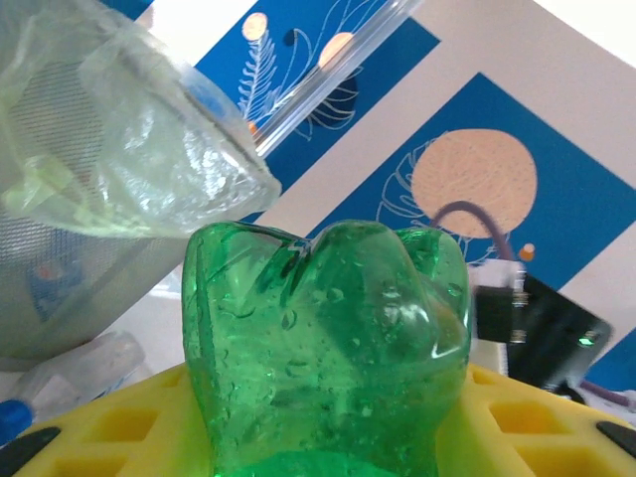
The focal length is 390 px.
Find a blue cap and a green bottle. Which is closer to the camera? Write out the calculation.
Blue cap: at (16, 414), depth ≈ 28.0 cm
Green bottle: at (328, 342), depth ≈ 6.5 cm
Comparison: 6.5 < 28.0
Closer to the camera: green bottle
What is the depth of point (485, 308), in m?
0.17
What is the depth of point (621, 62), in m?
0.74
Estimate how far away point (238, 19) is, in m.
0.64
